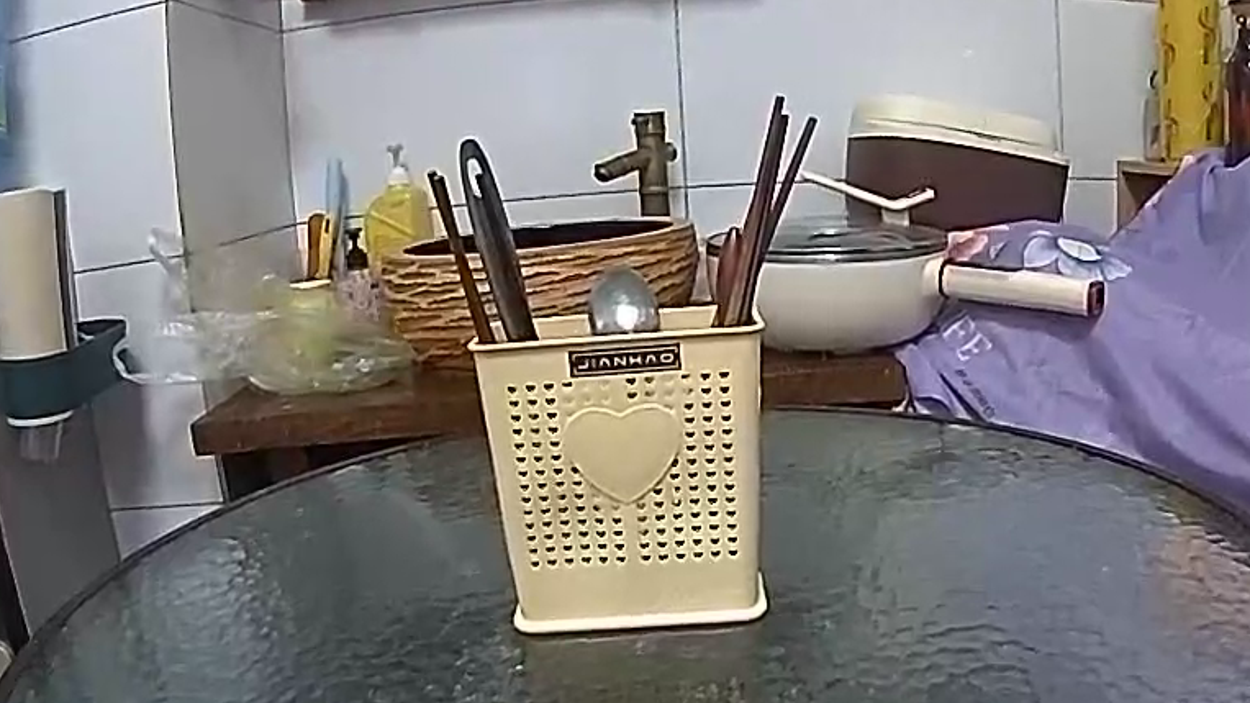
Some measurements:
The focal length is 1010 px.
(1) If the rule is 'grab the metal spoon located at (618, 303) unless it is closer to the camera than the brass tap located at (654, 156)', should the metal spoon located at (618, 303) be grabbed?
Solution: no
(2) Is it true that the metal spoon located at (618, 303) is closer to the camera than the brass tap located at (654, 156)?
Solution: yes
